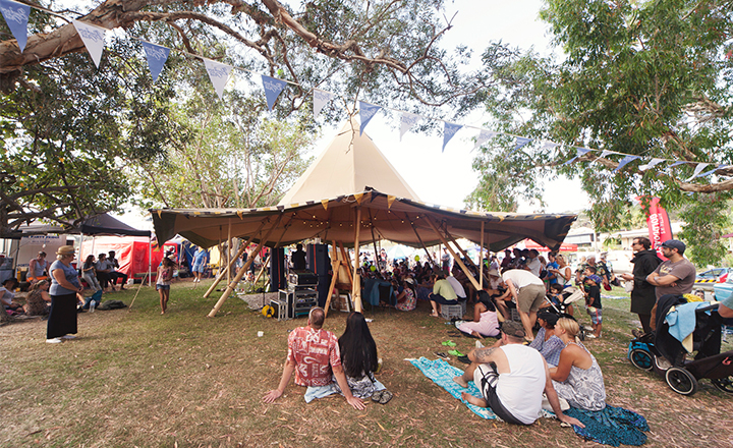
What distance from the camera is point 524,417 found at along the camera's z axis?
280 centimetres

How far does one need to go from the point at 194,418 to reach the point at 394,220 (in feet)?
24.3

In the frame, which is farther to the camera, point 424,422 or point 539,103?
point 539,103

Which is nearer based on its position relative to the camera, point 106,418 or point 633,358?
point 106,418

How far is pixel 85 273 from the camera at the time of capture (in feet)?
30.2

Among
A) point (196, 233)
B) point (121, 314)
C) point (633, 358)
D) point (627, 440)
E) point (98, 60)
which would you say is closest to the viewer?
point (627, 440)

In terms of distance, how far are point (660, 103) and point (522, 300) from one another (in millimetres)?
5469

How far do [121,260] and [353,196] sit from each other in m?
16.3

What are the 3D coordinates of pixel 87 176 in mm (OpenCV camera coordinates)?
(-7238, -1226, 7992)

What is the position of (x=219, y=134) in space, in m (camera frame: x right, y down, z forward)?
(-7.11, -4.31, 14.91)

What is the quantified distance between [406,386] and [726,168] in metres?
7.88

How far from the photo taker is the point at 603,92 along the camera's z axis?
6.88m

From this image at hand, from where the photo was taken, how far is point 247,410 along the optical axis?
3008mm

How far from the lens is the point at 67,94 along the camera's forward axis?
219 inches

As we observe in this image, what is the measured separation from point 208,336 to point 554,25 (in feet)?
33.2

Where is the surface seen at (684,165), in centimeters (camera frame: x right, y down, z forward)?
(804, -148, 780)

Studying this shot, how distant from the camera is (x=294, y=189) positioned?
347 inches

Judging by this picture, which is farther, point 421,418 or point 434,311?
point 434,311

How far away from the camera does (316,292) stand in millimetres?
7344

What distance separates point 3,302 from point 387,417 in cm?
869

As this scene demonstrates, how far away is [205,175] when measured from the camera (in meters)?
15.1

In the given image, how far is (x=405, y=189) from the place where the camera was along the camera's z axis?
8961 mm

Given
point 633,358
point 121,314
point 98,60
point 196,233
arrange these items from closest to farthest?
1. point 98,60
2. point 633,358
3. point 121,314
4. point 196,233
